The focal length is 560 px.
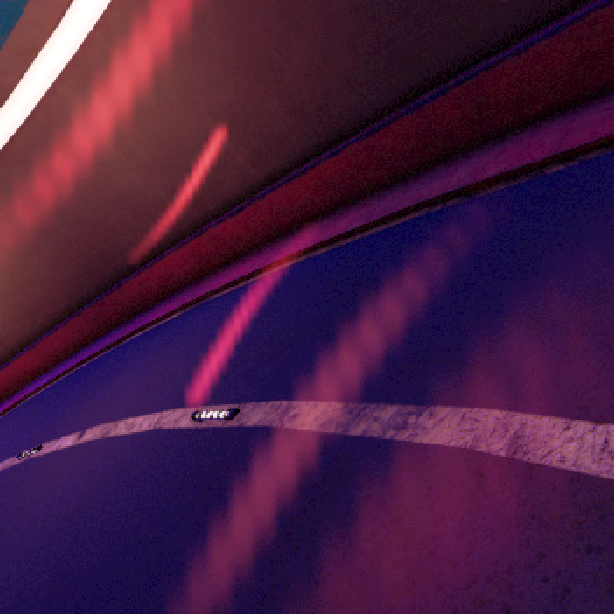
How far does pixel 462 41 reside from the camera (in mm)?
10303

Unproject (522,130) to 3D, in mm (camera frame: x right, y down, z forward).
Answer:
(3627, -3126, 10227)

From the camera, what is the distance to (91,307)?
795 inches

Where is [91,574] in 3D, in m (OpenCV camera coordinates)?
(-2.90, 3.52, 7.46)

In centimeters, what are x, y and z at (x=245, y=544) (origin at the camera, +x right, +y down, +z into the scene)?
(-69, 242, 607)

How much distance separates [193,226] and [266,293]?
5.83 metres

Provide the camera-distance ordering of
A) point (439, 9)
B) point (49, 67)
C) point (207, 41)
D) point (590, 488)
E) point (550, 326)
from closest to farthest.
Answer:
1. point (590, 488)
2. point (550, 326)
3. point (439, 9)
4. point (207, 41)
5. point (49, 67)

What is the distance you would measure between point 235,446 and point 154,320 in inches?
399

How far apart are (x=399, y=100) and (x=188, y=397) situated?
7.40 m

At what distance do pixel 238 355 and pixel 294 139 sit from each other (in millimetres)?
6074

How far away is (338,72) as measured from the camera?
39.1 feet

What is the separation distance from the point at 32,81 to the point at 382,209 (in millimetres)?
12238

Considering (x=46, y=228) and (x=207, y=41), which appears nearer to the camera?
(x=207, y=41)

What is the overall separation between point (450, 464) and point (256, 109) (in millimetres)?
10703

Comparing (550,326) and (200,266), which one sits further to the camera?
(200,266)

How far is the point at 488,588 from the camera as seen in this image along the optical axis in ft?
13.9

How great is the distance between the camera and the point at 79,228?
61.9ft

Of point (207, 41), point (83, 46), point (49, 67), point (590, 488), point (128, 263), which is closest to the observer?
point (590, 488)

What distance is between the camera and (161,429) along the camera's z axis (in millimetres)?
9964

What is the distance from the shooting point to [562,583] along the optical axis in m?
3.98

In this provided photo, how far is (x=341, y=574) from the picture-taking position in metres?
5.03

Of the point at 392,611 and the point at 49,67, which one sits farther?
the point at 49,67

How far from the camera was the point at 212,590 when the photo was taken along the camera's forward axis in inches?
229
